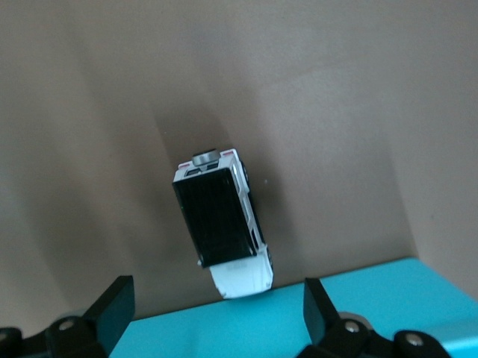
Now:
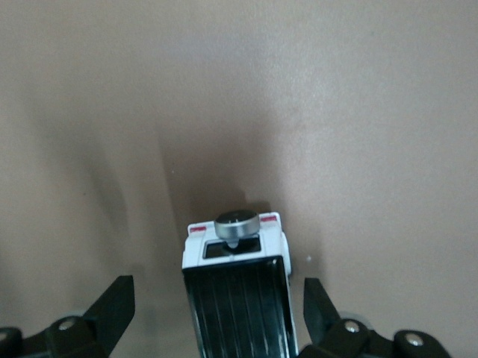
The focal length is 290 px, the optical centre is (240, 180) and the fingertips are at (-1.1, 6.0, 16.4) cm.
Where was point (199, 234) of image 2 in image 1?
[184, 167]
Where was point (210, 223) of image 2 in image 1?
[193, 161]
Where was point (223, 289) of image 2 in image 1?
[197, 192]
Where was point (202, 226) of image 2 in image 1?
[187, 164]
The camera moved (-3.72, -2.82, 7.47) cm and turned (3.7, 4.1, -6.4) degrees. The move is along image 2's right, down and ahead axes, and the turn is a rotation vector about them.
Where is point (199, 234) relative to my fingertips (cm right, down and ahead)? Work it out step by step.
Same point in image 1: (184, 167)
Lens distortion: small
Without the rotation = (184, 167) rotated by (-3.7, -4.1, 6.4) degrees = (163, 178)
Disparity in y = 178 − 234 = -56 px
Pixels from centre = 178 − 180 = -2 px
Depth = (focal length × move down − pixels from centre × move ahead) ÷ disparity = (290 × (-2.82) − (-2) × 7.47) ÷ (-56) = (-817.8 − (-14.94)) ÷ (-56) = -802.86 ÷ (-56) = 14.3 cm
Right of the camera = (x − centre x) × depth ÷ focal length = (199 − 240) × 14.3 ÷ 290 = -2.0 cm
Down from the camera = (y − centre y) × depth ÷ focal length = (234 − 180) × 14.3 ÷ 290 = 2.7 cm
From the fingertips = (right, down, depth) − fingertips = (-2.0, 2.7, 14.3) − (-1.1, 6.0, 16.4) = (-0.9, -3.3, -2.1) cm
Is that point where the fingertips would close? no
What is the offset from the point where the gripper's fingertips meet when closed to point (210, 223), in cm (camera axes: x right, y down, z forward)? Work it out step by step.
Same point in image 1: (193, 161)
Lens distortion: small
Without the rotation = (193, 161) rotated by (-3.7, -4.1, 6.4) degrees = (173, 173)
Disparity in y = 173 − 223 = -50 px
Pixels from centre = 173 − 180 = -7 px
Depth = (focal length × move down − pixels from centre × move ahead) ÷ disparity = (290 × (-2.82) − (-7) × 7.47) ÷ (-50) = (-817.8 − (-52.29)) ÷ (-50) = -765.51 ÷ (-50) = 15.3 cm
Right of the camera = (x − centre x) × depth ÷ focal length = (210 − 240) × 15.3 ÷ 290 = -1.6 cm
Down from the camera = (y − centre y) × depth ÷ focal length = (223 − 180) × 15.3 ÷ 290 = 2.3 cm
From the fingertips = (right, down, depth) − fingertips = (-1.6, 2.3, 15.3) − (-1.1, 6.0, 16.4) = (-0.5, -3.7, -1.1) cm
Is that point where the fingertips would close? no
